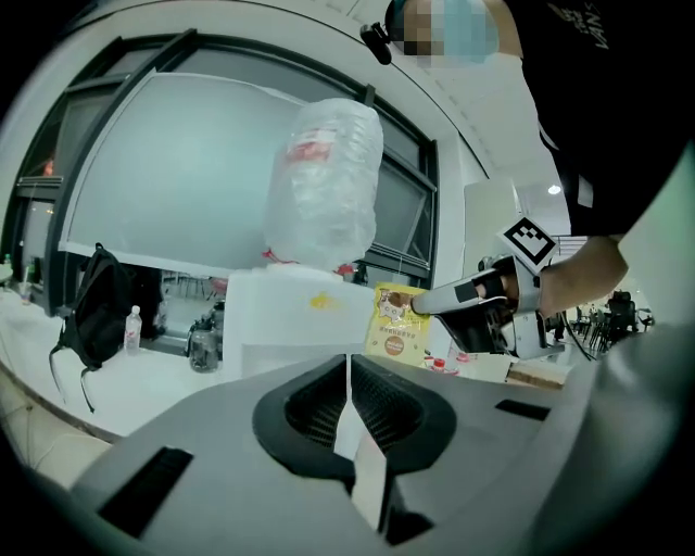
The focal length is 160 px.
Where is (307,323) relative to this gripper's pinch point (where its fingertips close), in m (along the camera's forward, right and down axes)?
(0.146, -0.074, 0.021)

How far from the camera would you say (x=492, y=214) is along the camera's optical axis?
1.038 meters

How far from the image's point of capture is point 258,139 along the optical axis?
740 millimetres

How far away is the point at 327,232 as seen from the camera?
294mm

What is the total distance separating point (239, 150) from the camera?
0.696 metres

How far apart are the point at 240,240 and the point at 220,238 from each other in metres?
0.103

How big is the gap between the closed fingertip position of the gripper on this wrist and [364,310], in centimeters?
20.5

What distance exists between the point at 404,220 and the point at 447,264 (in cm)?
56.9

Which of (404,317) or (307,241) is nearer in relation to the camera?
(404,317)

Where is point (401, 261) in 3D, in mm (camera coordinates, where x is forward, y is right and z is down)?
(1264, 416, -125)

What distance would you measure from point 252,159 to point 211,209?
1.218ft

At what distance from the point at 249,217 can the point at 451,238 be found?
1561 mm

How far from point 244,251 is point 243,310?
0.719 meters

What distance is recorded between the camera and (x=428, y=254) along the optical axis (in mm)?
1463

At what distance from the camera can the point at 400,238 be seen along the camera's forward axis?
4.836 feet

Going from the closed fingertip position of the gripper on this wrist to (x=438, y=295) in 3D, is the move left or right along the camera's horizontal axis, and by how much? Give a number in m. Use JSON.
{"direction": "right", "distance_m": 0.097}

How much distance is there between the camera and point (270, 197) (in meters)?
0.340

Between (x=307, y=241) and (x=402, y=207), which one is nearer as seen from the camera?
(x=307, y=241)

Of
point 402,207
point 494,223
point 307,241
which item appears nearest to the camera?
point 307,241

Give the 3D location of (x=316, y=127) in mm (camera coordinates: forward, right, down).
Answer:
(301, -75, -350)

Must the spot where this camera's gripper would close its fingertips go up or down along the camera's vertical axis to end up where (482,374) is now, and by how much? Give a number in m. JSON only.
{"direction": "down", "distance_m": 0.627}

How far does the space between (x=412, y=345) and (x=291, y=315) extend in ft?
0.579

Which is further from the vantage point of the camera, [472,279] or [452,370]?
[452,370]

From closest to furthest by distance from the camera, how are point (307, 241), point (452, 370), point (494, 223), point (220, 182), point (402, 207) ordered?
point (307, 241)
point (220, 182)
point (452, 370)
point (494, 223)
point (402, 207)

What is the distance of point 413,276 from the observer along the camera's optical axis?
1.478 m

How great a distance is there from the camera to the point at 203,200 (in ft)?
2.101

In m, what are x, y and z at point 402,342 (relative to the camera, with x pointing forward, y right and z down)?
(0.184, 0.064, 0.079)
